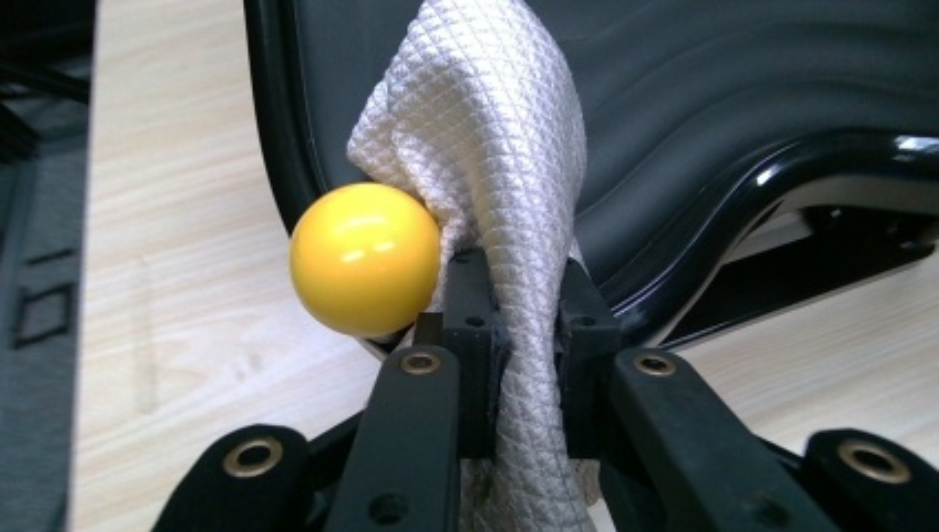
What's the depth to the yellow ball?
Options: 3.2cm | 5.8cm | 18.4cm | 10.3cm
10.3cm
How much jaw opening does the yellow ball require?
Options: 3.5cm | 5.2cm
3.5cm
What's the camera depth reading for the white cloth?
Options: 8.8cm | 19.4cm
8.8cm
